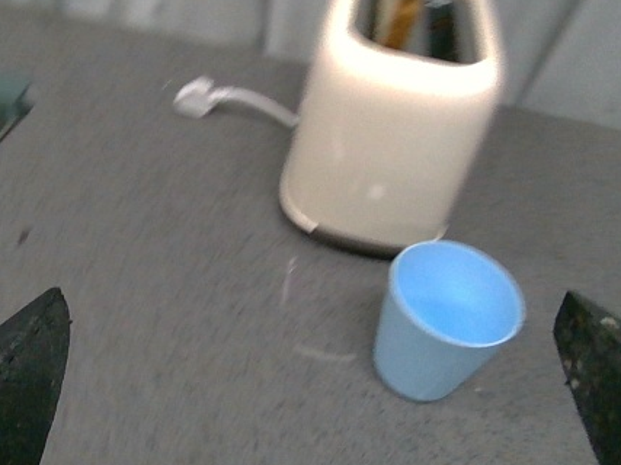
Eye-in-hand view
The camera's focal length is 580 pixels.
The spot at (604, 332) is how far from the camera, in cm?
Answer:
It's roughly 9.3 cm from the lens.
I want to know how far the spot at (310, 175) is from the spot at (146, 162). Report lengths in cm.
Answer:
I'd say 17.0 cm.
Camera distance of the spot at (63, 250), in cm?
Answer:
42.4 cm, roughly.
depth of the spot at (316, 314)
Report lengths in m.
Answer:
Its depth is about 0.426 m.
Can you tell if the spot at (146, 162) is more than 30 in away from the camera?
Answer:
No.
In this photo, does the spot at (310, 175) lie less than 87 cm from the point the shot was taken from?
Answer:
Yes.
